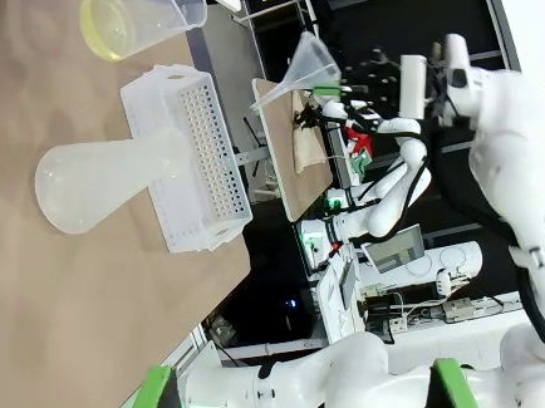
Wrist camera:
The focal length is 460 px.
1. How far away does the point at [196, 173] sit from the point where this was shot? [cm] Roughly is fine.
84 cm
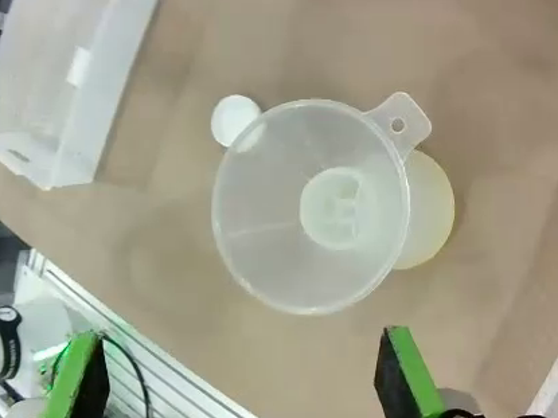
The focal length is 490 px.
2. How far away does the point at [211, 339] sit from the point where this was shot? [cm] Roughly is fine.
51 cm
